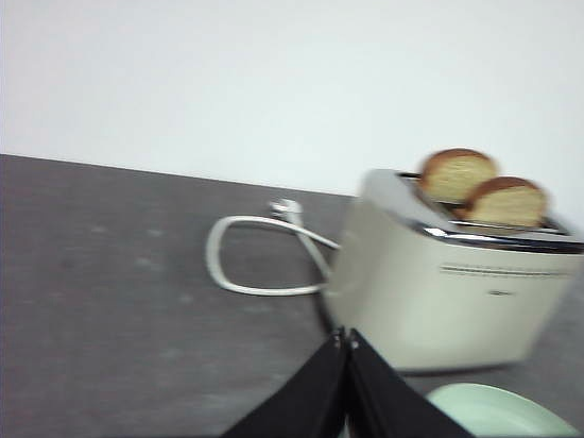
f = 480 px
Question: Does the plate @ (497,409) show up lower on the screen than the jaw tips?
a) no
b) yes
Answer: b)

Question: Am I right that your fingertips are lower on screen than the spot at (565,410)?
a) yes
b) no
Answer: b)

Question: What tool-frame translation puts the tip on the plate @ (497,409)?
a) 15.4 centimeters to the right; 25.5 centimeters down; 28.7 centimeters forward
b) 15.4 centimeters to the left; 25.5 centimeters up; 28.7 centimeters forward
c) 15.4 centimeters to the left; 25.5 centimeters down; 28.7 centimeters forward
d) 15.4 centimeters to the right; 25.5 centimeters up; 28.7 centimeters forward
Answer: a)

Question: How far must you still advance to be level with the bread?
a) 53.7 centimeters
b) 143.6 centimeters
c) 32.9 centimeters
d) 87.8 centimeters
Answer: c)

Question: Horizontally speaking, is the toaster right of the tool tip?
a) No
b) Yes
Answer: b)

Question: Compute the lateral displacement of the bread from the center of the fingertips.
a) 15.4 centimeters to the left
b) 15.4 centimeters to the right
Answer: b)

